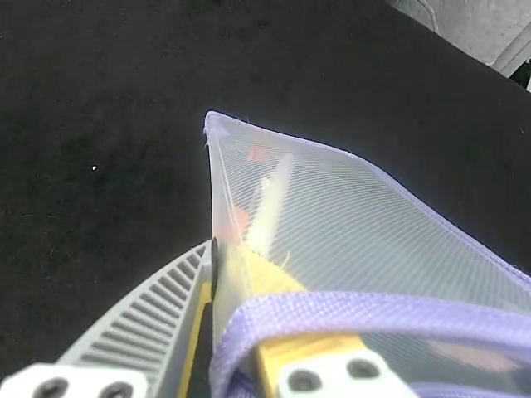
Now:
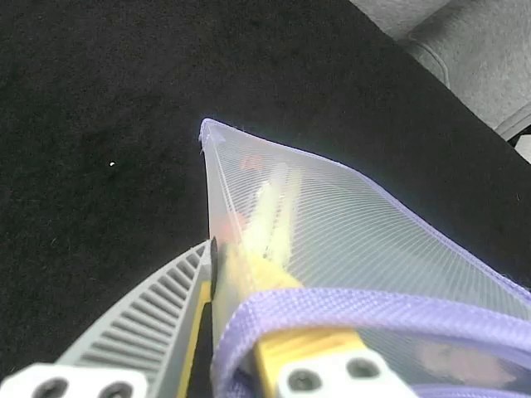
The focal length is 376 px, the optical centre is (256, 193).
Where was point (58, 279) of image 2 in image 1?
[63, 287]
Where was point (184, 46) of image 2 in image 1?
[148, 38]
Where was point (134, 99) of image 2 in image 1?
[107, 100]
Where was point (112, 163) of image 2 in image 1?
[94, 167]
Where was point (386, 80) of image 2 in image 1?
[363, 33]
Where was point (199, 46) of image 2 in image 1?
[164, 35]
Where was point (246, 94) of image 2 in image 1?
[218, 75]
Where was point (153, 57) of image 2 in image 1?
[120, 55]
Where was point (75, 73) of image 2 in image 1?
[46, 85]
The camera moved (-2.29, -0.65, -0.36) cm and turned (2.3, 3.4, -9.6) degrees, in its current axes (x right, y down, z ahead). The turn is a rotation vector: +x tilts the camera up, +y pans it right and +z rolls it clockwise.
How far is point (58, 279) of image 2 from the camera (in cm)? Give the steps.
In image 1: (63, 287)
Lens distortion: small
Corrected for the turn = (63, 287) rotated by (-2.3, -3.4, 9.6) degrees = (17, 270)
Shift in x = 17 - 58 = -41 px
Pixels from centre = 17 - 256 = -239 px
Depth = (focal length × move right - pixels from centre × move ahead) / shift = (376 × (-2.29) - (-239) × (-0.36)) / (-41) = (-861.04 - 86.04) / (-41) = -947.08 / (-41) = 23.1 cm
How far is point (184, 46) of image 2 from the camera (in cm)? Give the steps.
In image 1: (148, 38)
Lens distortion: small
Corrected for the turn = (148, 38) rotated by (-2.3, -3.4, 9.6) degrees = (152, 35)
Shift in x = 152 - 184 = -32 px
Pixels from centre = 152 - 256 = -104 px
Depth = (focal length × move right - pixels from centre × move ahead) / shift = (376 × (-2.29) - (-104) × (-0.36)) / (-32) = (-861.04 - 37.44) / (-32) = -898.48 / (-32) = 28.1 cm
